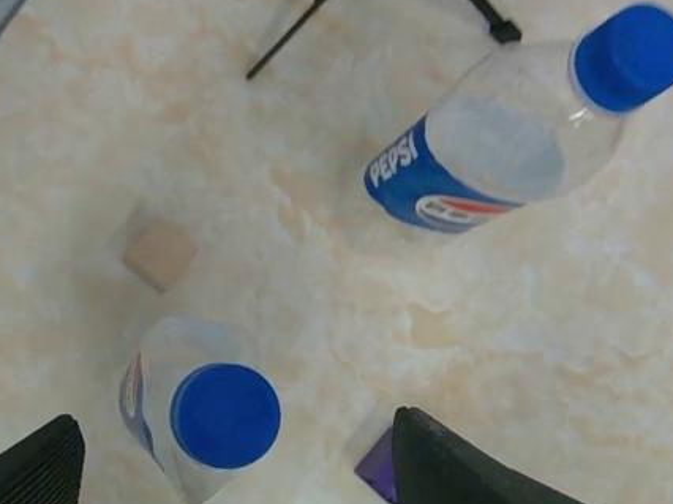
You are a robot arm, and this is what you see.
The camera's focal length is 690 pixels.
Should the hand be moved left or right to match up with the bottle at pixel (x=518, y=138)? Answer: right
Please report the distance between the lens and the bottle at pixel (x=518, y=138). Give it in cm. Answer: 26.6 centimeters
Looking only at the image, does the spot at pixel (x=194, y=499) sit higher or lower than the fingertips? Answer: lower
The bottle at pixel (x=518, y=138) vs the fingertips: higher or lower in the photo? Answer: higher
